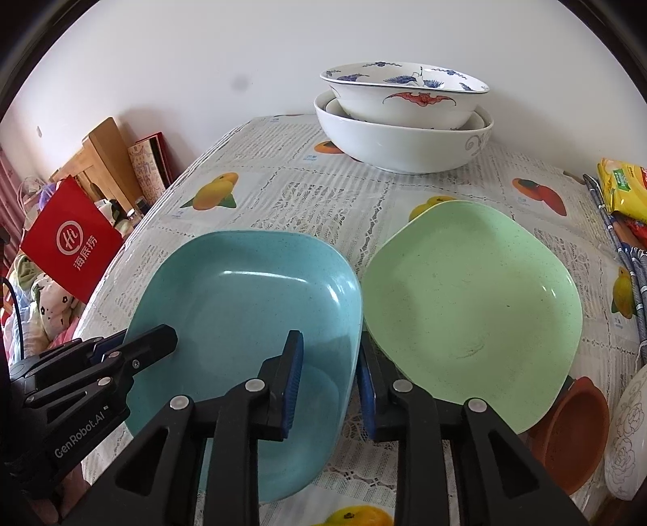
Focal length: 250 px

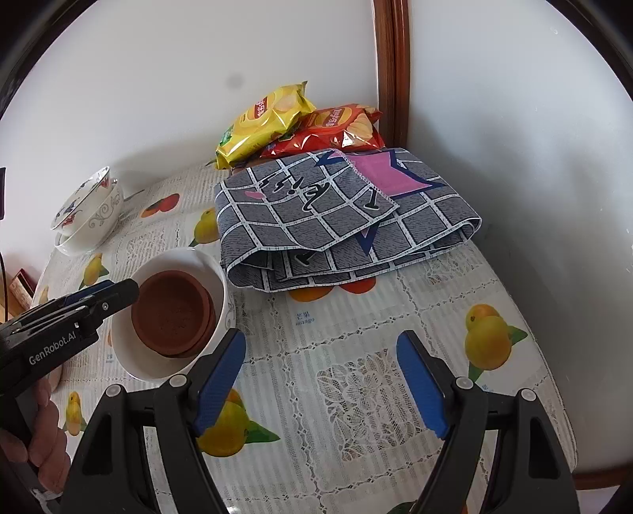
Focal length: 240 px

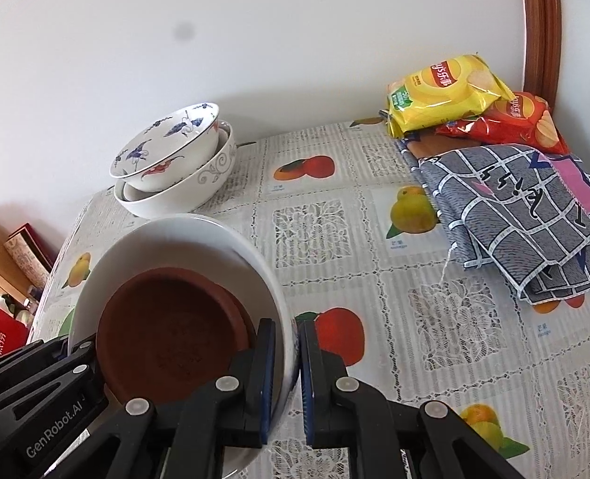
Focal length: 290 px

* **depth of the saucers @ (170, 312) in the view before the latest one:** 0.180m.
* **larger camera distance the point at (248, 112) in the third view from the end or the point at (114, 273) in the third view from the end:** The point at (248, 112) in the third view from the end.
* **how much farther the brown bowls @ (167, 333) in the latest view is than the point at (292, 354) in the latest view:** 0.029m.
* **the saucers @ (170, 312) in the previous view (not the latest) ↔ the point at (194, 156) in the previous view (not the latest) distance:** 0.398m.
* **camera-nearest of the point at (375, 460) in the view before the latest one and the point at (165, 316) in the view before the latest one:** The point at (375, 460) in the view before the latest one.
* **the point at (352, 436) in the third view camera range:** 0.062m.
